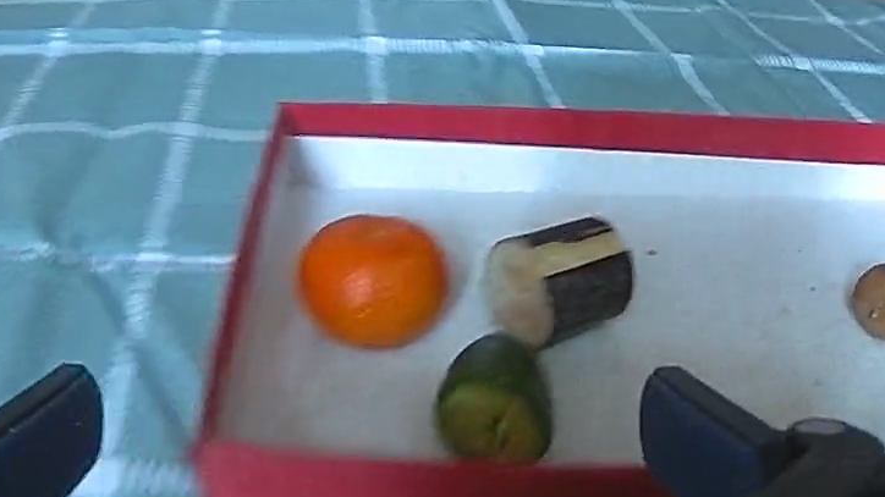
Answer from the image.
Would the tangerine at (370,281) go between two walls 30 mm apart? (Y/N)
Answer: N
Depth reading at the tangerine at (370,281)? Reply in plain English.
Answer: Estimated at 260 mm.
How distant is the red tray at (435,495) from the tangerine at (370,281)? Reply in plain English.
Answer: 79 mm
